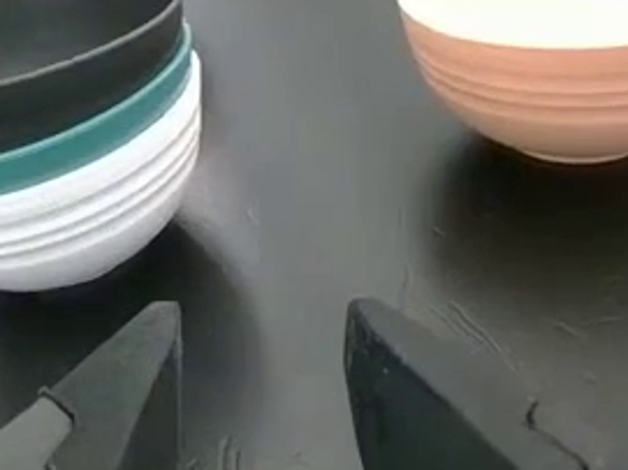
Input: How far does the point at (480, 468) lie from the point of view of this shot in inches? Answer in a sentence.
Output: I'd estimate 2.7 in.
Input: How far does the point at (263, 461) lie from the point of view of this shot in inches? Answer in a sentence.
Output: I'd estimate 9.5 in.
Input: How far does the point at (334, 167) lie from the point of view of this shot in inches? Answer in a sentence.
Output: I'd estimate 14.4 in.
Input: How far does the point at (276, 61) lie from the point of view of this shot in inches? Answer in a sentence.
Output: I'd estimate 18.6 in.
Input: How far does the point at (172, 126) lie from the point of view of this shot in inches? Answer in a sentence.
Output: I'd estimate 10.4 in.
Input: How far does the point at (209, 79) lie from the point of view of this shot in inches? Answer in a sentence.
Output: I'd estimate 18.4 in.
